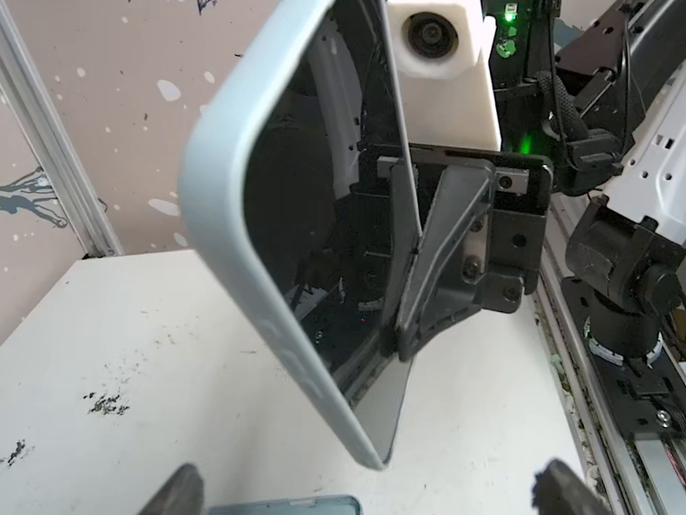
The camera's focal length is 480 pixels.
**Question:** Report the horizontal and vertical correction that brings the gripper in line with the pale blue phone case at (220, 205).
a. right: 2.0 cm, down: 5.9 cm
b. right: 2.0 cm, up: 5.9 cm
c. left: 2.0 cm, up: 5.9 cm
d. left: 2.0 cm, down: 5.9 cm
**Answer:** c

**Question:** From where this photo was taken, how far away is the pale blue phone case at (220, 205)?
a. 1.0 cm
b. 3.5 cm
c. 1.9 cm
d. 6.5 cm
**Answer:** d

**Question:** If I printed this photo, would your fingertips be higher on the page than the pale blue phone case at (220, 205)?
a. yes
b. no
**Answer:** b

